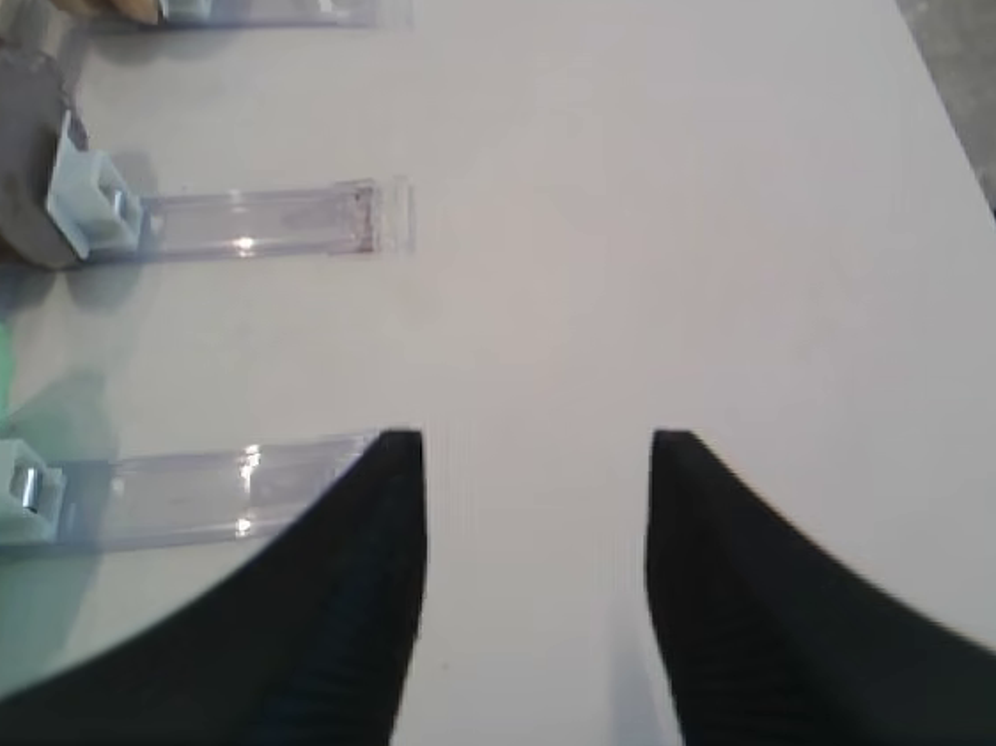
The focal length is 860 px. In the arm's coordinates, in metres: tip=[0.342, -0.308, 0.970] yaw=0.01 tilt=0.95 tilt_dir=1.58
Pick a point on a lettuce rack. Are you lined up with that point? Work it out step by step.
Lettuce rack: pixel (231, 489)
Where the gripper would land if lowered straight down: (526, 702)
Gap right in the picture ≈ -0.110 m
Gap up in the picture ≈ 0.073 m
Picture right, in the arm's axes = (cos(yaw), sin(yaw)) = (cos(0.01), sin(0.01)) = (1.000, 0.010)
Picture up, in the arm's axes = (-sin(yaw), cos(yaw)) = (-0.010, 1.000)
Move = gap right · picture right + gap up · picture up = -0.110 · (1.000, 0.010) + 0.073 · (-0.010, 1.000) = (-0.111, 0.072) m
Goal = tip + move = (0.342, -0.308) + (-0.111, 0.072) = (0.231, -0.236) m
Length of the move = √((-0.111)² + 0.072²) = 0.132 m
Lined up (within 0.02 m)? 0.132 ≥ 0.02, so no
